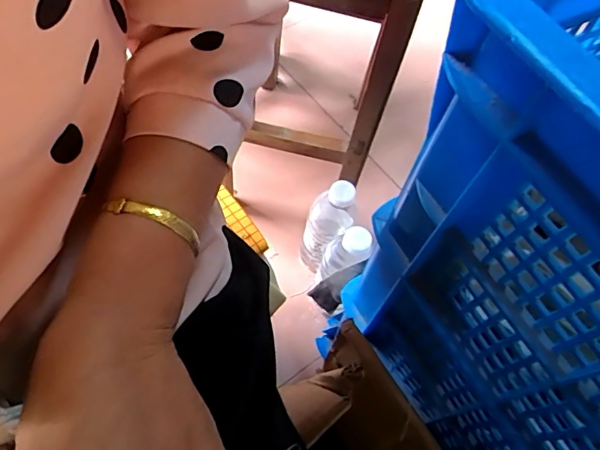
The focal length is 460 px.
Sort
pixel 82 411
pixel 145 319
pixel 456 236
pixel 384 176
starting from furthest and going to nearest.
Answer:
pixel 384 176
pixel 456 236
pixel 145 319
pixel 82 411

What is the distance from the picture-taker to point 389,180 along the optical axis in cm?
81.3

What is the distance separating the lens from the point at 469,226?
10.92 inches

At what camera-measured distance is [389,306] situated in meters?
0.428

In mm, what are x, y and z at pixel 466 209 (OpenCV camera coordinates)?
(96, -9, 271)

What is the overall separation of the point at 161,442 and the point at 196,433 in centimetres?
1.9

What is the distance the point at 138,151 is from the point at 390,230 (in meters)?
0.215

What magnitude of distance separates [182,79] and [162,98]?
14mm

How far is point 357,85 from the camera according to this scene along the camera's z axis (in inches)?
34.36

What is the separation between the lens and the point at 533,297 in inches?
10.10

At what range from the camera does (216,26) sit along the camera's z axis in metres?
0.235

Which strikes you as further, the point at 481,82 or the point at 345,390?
the point at 345,390

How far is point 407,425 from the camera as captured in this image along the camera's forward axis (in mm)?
362

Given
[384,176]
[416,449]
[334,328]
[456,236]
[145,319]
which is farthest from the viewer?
[384,176]

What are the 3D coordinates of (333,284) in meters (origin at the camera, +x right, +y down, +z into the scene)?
(0.040, 0.071, 0.557)

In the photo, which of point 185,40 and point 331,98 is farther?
point 331,98

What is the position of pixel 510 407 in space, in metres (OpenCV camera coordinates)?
(0.139, 0.121, 0.312)

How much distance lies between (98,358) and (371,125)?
0.405m

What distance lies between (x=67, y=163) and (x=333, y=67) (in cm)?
72.8

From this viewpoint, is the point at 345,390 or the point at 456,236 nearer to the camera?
the point at 456,236

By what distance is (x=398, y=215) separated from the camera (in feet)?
1.193

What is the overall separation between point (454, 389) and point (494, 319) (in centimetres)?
11.7

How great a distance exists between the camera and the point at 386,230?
1.222ft
